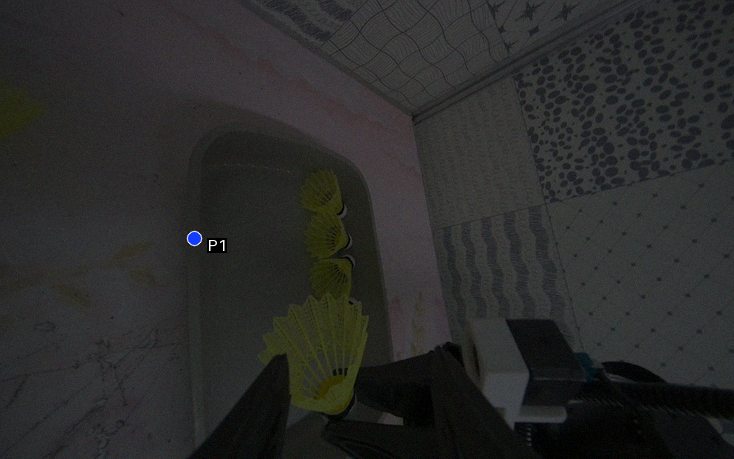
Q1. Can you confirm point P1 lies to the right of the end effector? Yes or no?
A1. No

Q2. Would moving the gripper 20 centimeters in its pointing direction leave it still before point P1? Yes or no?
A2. No

